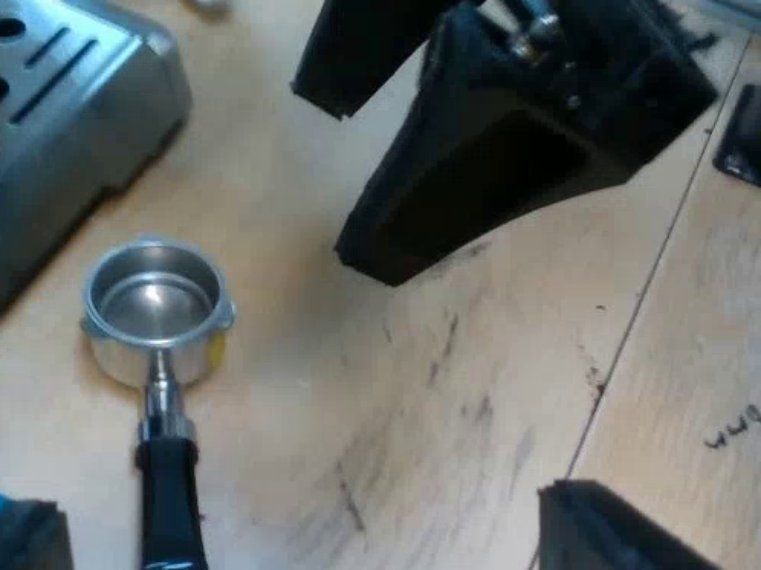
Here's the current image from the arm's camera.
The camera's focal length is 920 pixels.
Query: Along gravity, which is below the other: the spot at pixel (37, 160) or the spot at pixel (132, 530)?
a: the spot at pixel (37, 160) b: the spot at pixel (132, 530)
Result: b
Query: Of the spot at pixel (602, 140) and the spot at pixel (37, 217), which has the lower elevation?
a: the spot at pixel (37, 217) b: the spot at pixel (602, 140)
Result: a
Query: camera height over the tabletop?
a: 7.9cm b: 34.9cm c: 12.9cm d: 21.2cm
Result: b
